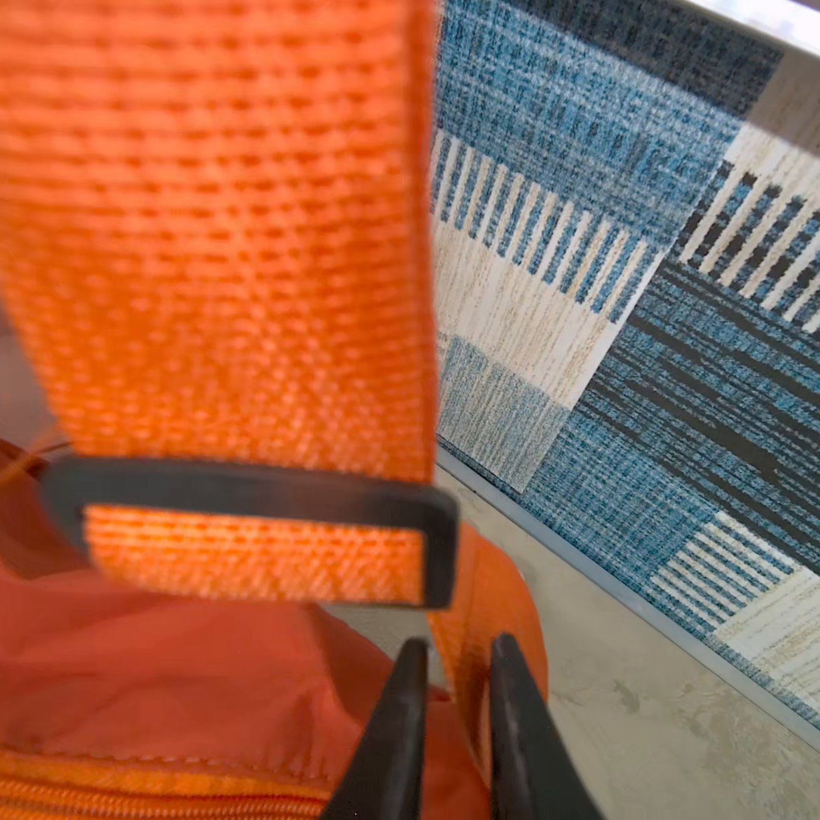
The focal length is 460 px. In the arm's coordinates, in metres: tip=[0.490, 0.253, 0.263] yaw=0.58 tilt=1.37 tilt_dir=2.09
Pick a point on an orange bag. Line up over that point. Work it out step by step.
Orange bag: at (173, 160)
Where the gripper would land: (462, 669)
Error right in the image ≈ -0.053 m
Error up in the image ≈ 0.005 m
Image right, in the arm's axes = (cos(yaw), sin(yaw)) = (cos(0.58), sin(0.58)) = (0.836, 0.548)
Image up, in the arm's axes = (-sin(yaw), cos(yaw)) = (-0.548, 0.836)
Move = error right · image right + error up · image up = -0.053 · (0.836, 0.548) + 0.005 · (-0.548, 0.836) = (-0.047, -0.025) m
Goal = tip + move = (0.490, 0.253) + (-0.047, -0.025) = (0.443, 0.228) m
Distance to move = √((-0.047)² + (-0.025)²) = 0.053 m
Lined up to begin with (within 0.02 m)? 0.053 ≥ 0.02, so no
